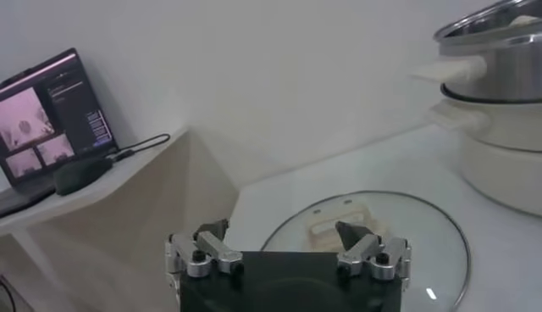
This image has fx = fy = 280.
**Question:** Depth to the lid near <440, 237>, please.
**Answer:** Roughly 34.6 cm.

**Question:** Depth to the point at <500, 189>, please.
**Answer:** Roughly 33.6 cm.

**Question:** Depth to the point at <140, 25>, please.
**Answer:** Roughly 60.4 cm.

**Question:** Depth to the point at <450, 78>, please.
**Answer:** Roughly 29.3 cm.

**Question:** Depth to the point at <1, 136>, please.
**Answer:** Roughly 69.8 cm.

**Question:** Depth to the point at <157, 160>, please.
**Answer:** Roughly 70.8 cm.

